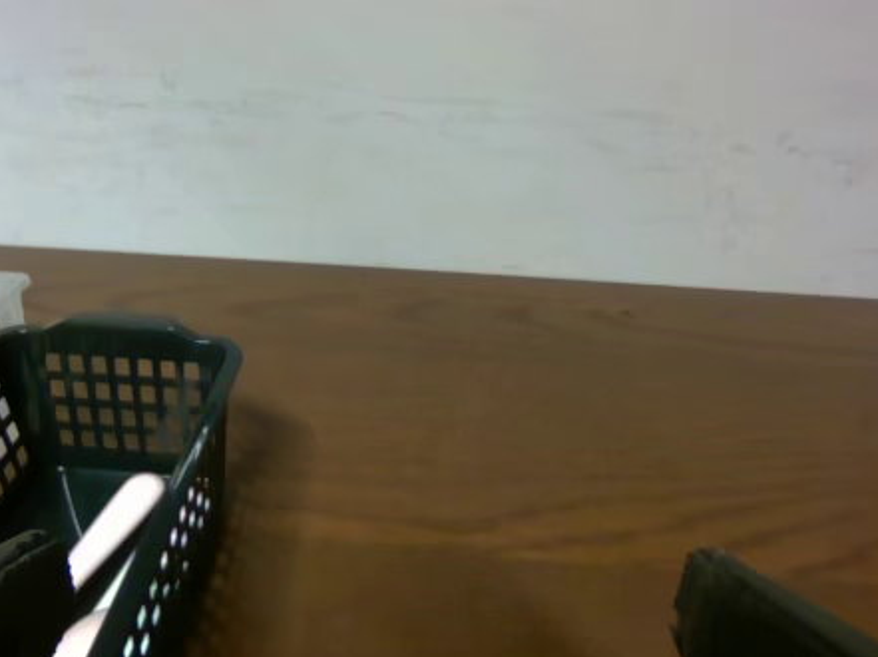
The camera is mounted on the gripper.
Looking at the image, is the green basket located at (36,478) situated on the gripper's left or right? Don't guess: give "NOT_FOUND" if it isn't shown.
Left
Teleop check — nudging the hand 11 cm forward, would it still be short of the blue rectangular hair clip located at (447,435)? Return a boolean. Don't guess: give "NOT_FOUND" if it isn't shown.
NOT_FOUND
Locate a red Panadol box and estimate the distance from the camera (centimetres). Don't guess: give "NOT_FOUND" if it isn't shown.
NOT_FOUND
